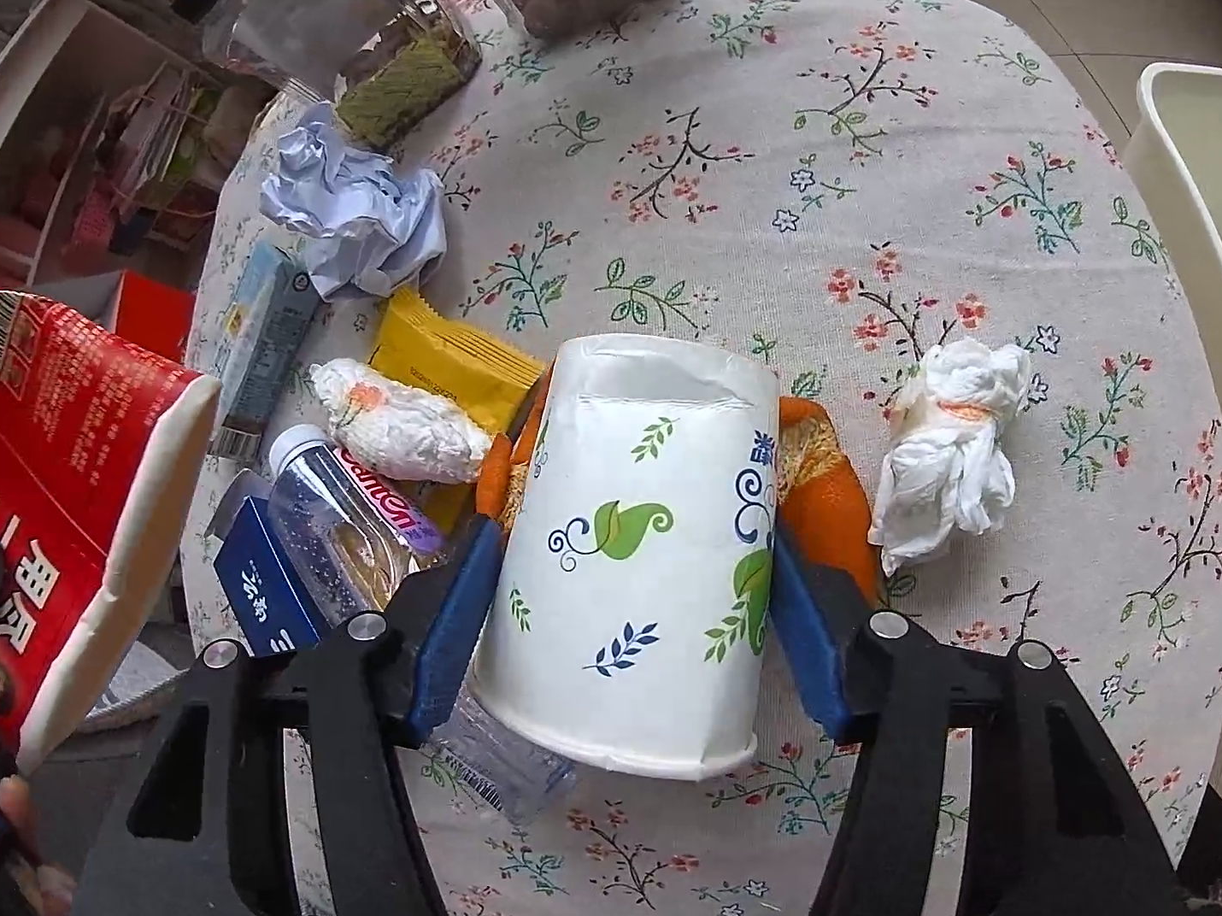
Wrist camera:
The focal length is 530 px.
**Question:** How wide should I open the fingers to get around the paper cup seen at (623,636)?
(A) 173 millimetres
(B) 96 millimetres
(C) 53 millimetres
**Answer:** C

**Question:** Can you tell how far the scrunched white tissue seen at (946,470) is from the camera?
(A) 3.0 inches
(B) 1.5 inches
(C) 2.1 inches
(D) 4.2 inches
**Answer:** D

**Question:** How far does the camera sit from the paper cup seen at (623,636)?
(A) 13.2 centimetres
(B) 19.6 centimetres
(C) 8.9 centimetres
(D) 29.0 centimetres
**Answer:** C

